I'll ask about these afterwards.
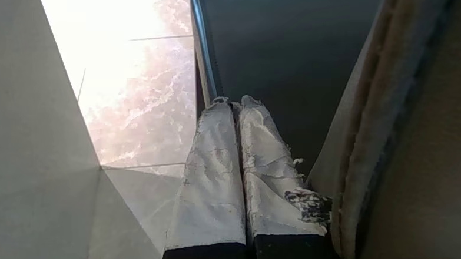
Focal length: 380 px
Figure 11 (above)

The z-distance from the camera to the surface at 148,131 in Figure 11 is 108.5 cm.
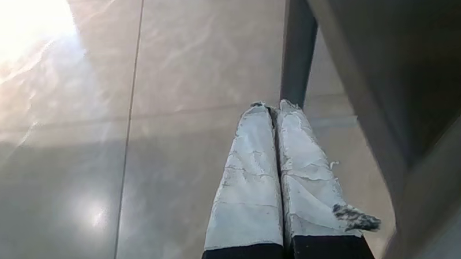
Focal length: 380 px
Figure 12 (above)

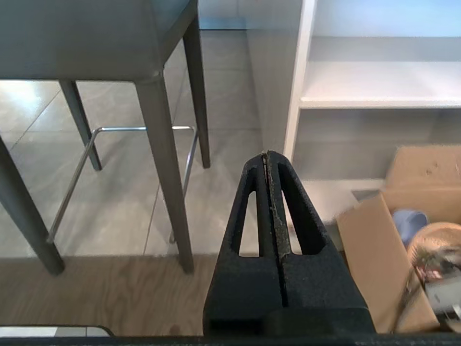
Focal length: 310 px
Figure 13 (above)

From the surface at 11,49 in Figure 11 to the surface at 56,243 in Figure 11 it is 33.9 cm.
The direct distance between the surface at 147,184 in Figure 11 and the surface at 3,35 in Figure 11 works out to 52.7 cm.
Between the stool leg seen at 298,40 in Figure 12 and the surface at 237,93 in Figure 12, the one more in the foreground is the stool leg seen at 298,40 in Figure 12.
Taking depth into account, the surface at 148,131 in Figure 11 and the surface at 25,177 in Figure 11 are 54.3 cm apart.
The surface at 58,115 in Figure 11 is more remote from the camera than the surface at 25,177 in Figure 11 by 16.7 cm.
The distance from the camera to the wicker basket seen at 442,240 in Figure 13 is 71.3 cm.
